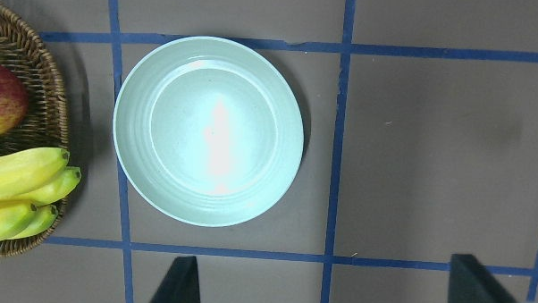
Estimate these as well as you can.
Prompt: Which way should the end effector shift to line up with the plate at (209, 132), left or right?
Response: left

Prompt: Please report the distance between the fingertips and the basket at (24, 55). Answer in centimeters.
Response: approximately 43 cm

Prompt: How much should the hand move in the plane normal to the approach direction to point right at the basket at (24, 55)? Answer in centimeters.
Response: left by 30 cm; up by 9 cm

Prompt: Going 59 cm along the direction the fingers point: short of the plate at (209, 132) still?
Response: nope

